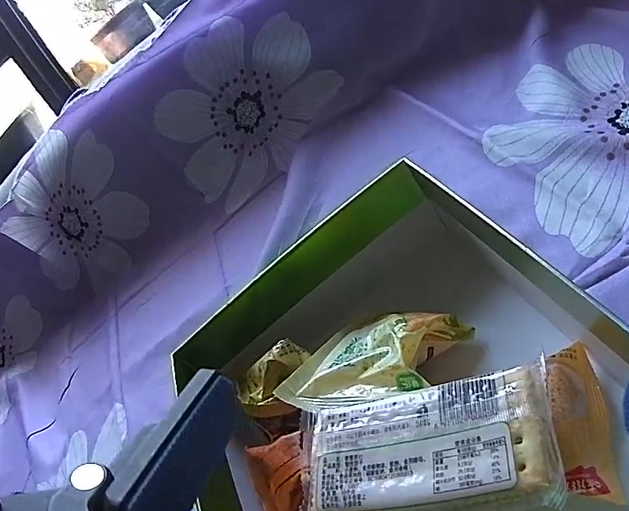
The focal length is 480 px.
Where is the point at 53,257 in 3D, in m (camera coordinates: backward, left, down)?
(-0.625, 0.384, 0.006)

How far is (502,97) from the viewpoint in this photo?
1.286 feet

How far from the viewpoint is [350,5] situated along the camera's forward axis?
20.08 inches

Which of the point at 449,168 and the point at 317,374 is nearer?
the point at 317,374

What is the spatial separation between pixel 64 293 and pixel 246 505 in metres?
0.548

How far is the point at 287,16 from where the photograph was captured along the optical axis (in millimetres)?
536

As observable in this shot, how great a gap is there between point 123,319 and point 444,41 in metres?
0.477

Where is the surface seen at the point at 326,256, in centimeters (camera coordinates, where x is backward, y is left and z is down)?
(-30.4, -0.7, 0.0)

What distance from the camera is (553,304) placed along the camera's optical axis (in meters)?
0.208

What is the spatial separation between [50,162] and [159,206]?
7.36 inches

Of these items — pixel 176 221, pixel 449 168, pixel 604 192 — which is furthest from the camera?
pixel 176 221

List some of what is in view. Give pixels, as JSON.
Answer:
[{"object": "clear cracker pack", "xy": [433, 454]}]

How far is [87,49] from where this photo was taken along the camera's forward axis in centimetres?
116.0

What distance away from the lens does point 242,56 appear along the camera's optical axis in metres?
0.564

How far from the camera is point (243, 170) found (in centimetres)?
57.3

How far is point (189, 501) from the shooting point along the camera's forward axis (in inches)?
3.56

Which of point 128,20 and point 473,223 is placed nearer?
point 473,223

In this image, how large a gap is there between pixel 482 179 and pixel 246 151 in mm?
333
